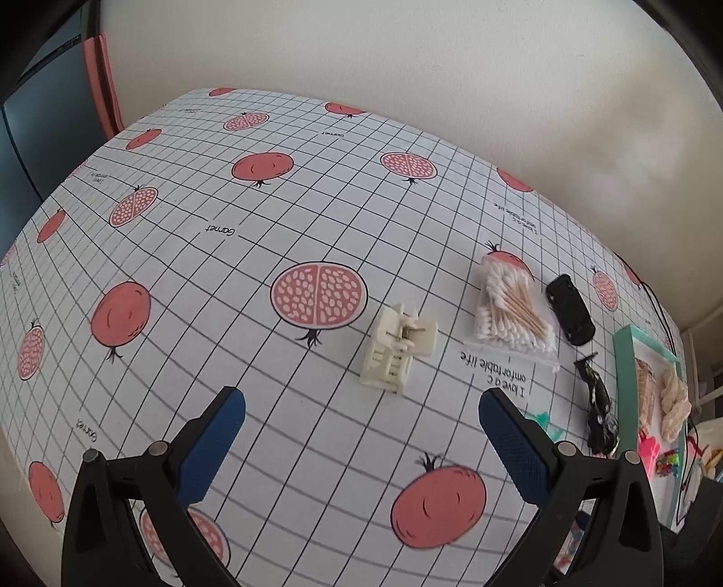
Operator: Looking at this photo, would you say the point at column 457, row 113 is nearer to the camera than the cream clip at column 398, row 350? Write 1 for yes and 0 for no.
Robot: 0
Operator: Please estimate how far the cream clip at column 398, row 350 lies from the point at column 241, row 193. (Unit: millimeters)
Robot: 225mm.
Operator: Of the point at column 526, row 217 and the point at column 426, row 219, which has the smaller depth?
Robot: The point at column 426, row 219.
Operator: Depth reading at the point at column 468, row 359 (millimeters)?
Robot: 202mm.
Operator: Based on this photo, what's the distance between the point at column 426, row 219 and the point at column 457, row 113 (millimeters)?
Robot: 282mm.
